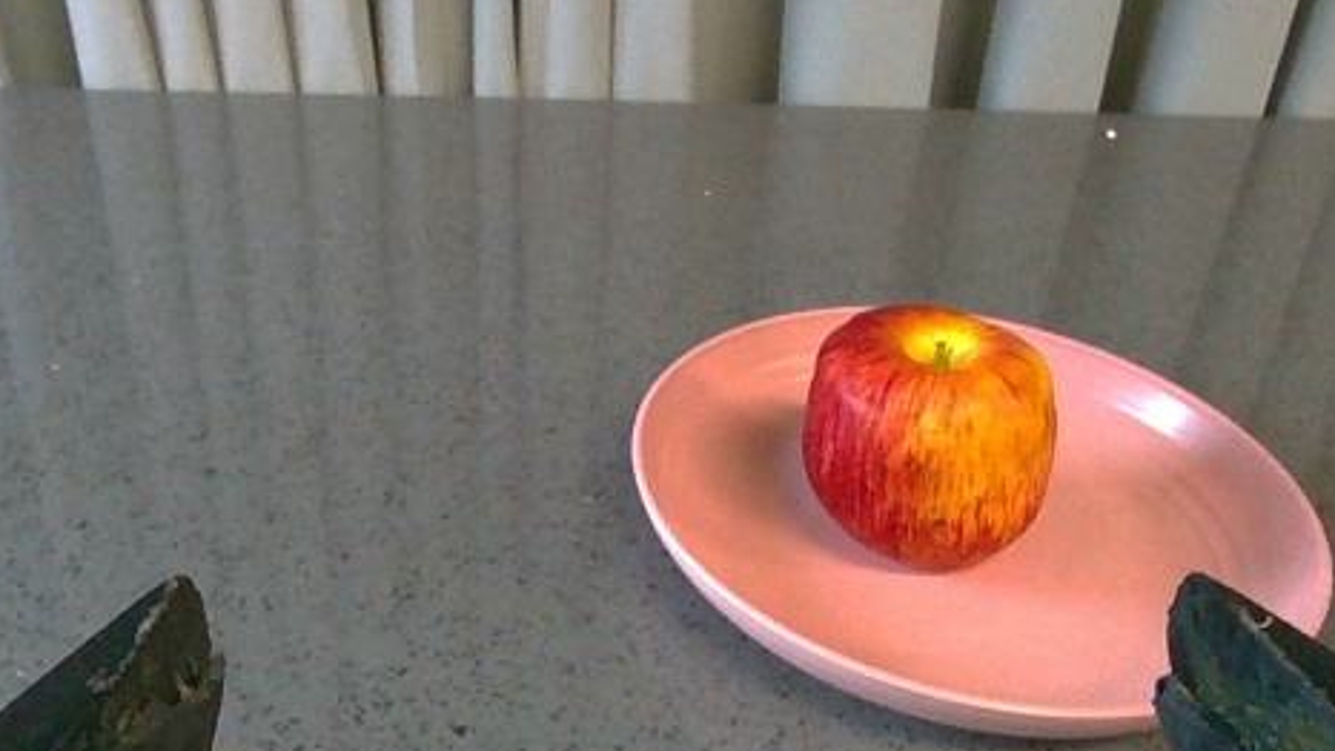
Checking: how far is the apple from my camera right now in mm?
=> 297 mm
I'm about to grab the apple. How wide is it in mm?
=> 67 mm
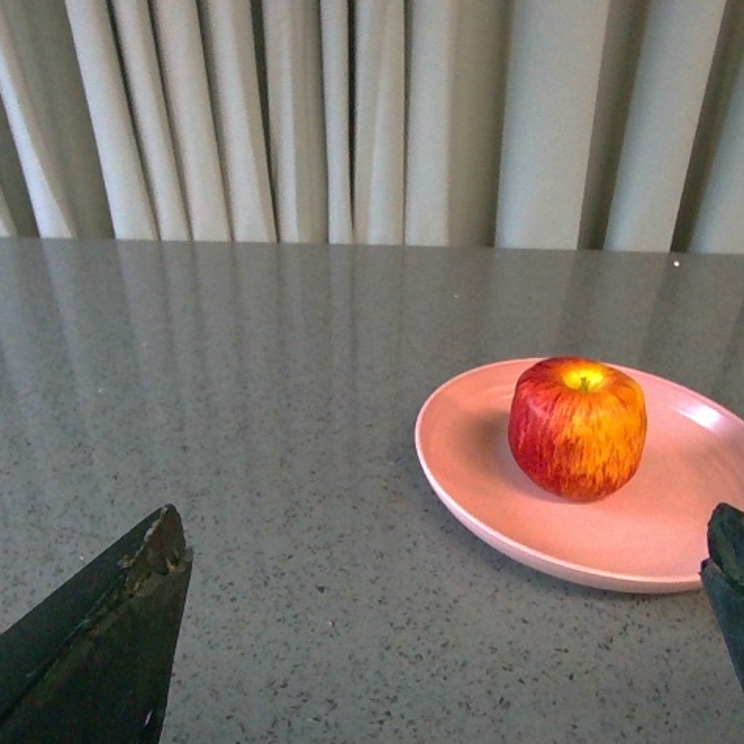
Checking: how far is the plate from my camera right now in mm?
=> 319 mm
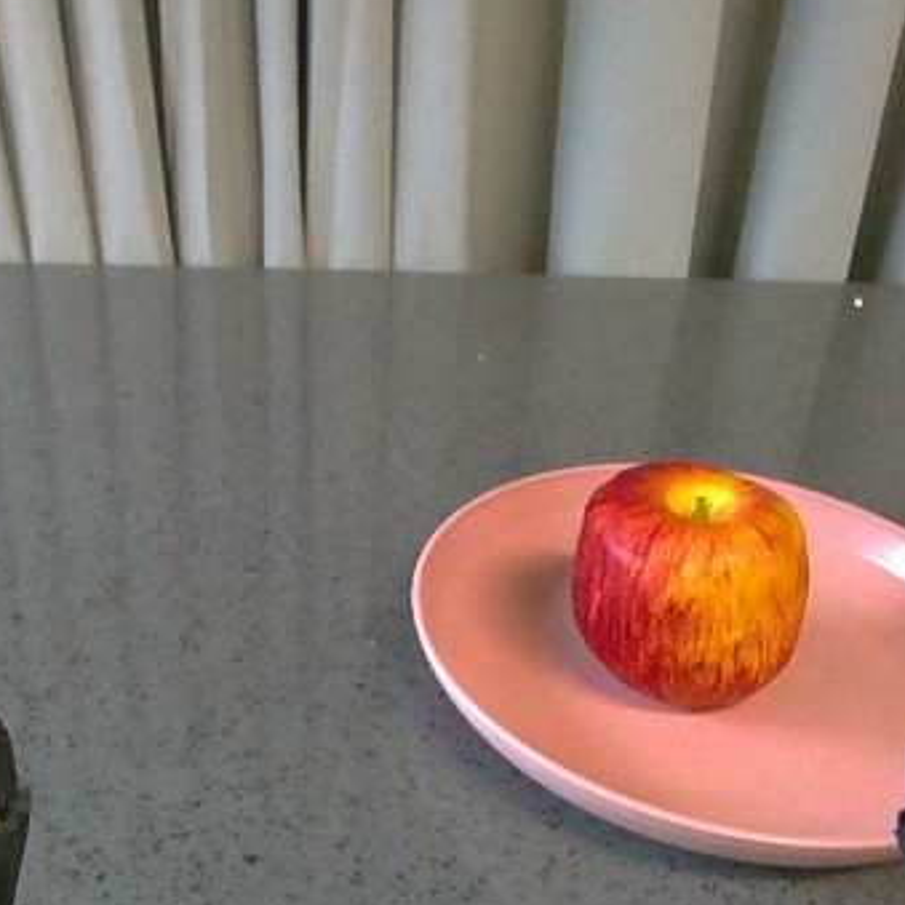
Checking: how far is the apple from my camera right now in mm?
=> 295 mm
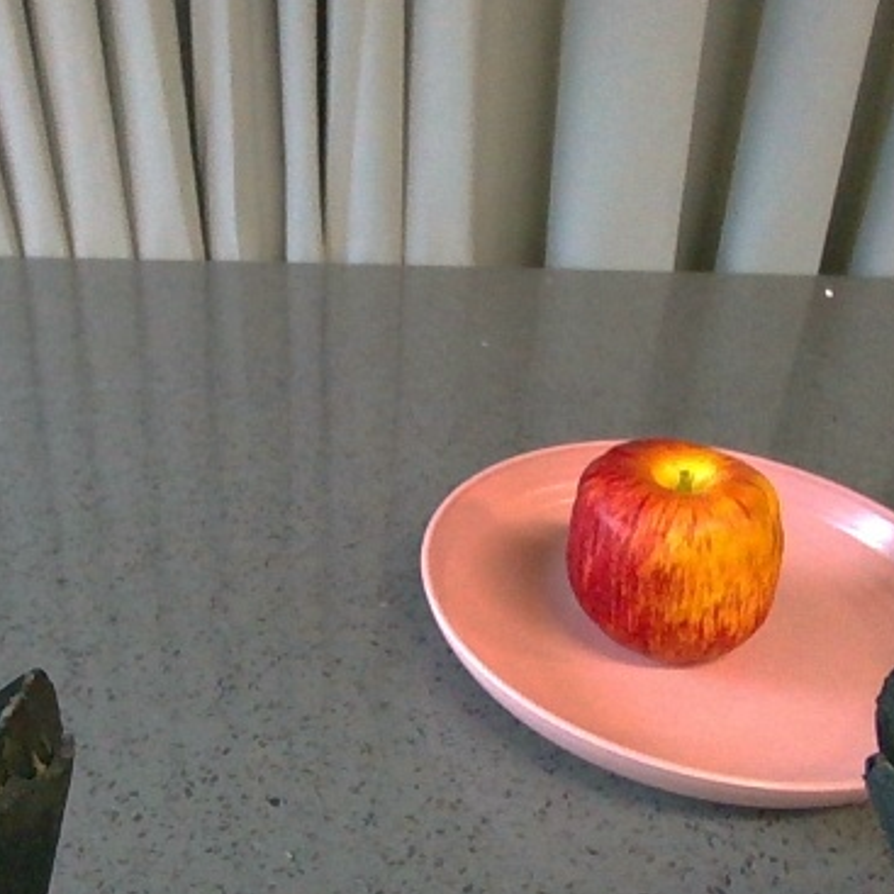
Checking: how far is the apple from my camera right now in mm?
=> 296 mm
